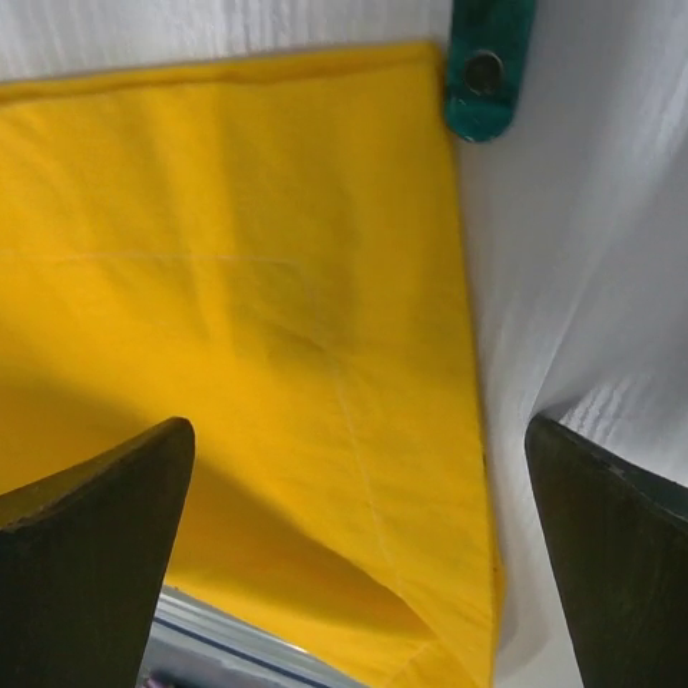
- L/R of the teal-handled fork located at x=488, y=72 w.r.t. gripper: Right.
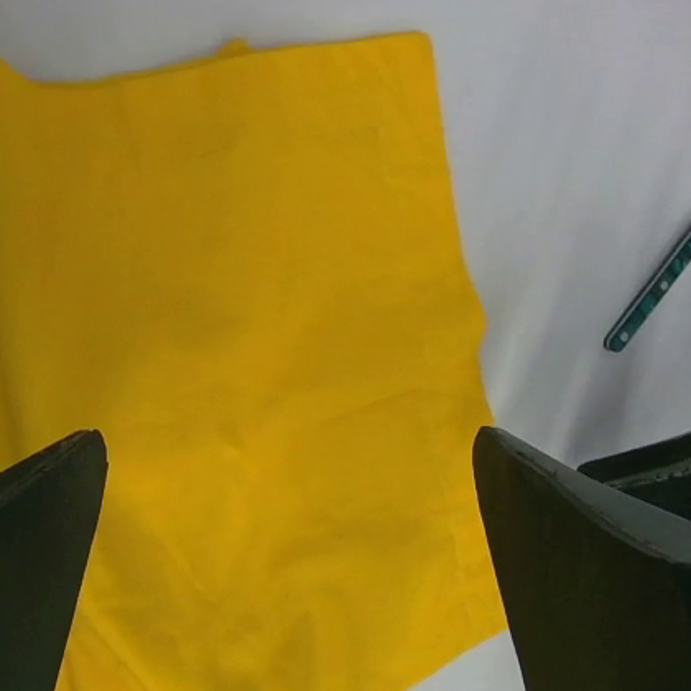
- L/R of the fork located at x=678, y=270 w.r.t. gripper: Right.
